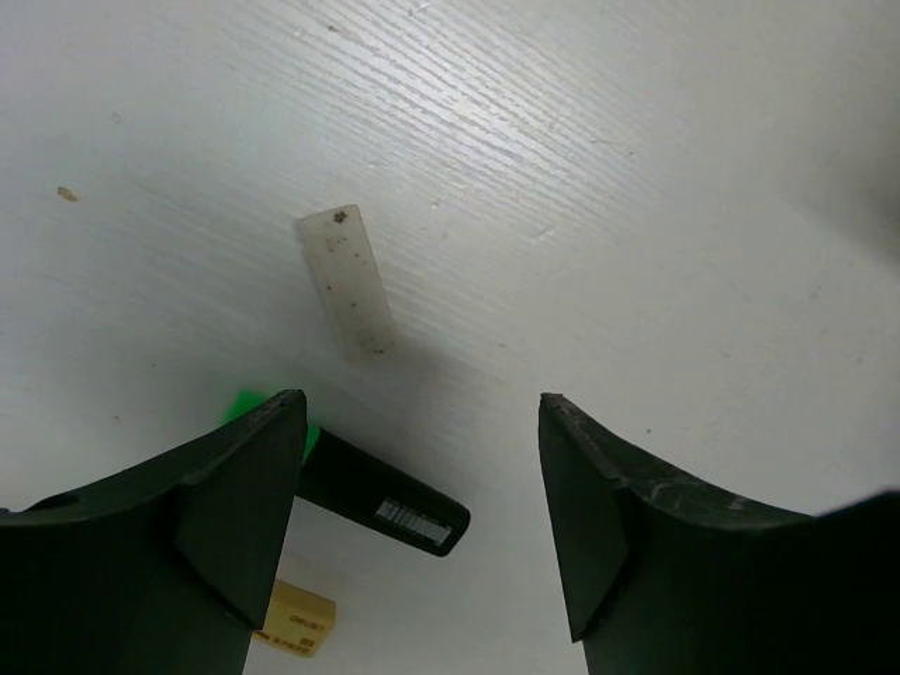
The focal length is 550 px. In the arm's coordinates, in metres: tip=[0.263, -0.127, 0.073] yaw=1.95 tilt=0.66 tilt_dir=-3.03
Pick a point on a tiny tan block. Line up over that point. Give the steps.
Tiny tan block: at (301, 618)
Where the gripper would land: (393, 345)
Offset right in the picture: about -0.041 m
Offset up in the picture: about -0.112 m
Picture right, in the arm's axes = (cos(yaw), sin(yaw)) = (cos(1.95), sin(1.95)) = (-0.370, 0.929)
Picture up, in the arm's axes = (-sin(yaw), cos(yaw)) = (-0.929, -0.370)
Move = offset right * picture right + offset up * picture up = -0.041 * (-0.370, 0.929) + (-0.112) * (-0.929, -0.370) = (0.119, 0.003) m
New position = tip + move = (0.263, -0.127) + (0.119, 0.003) = (0.382, -0.124) m
Distance to move = sqrt(0.119^2 + 0.003^2) = 0.119 m
Lined up before the move (within 0.02 m)? 0.119 >= 0.02, so no
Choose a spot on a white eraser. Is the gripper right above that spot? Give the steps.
White eraser: at (339, 256)
Where the gripper would land: (393, 345)
Offset right in the picture: about -0.020 m
Offset up in the picture: about 0.035 m
Picture right, in the arm's axes = (cos(yaw), sin(yaw)) = (cos(1.95), sin(1.95)) = (-0.370, 0.929)
Picture up, in the arm's axes = (-sin(yaw), cos(yaw)) = (-0.929, -0.370)
Move = offset right * picture right + offset up * picture up = -0.020 * (-0.370, 0.929) + 0.035 * (-0.929, -0.370) = (-0.025, -0.032) m
New position = tip + move = (0.263, -0.127) + (-0.025, -0.032) = (0.238, -0.159) m
Distance to move = sqrt((-0.025)^2 + (-0.032)^2) = 0.041 m
Lined up (within 0.02 m)? 0.041 >= 0.02, so no
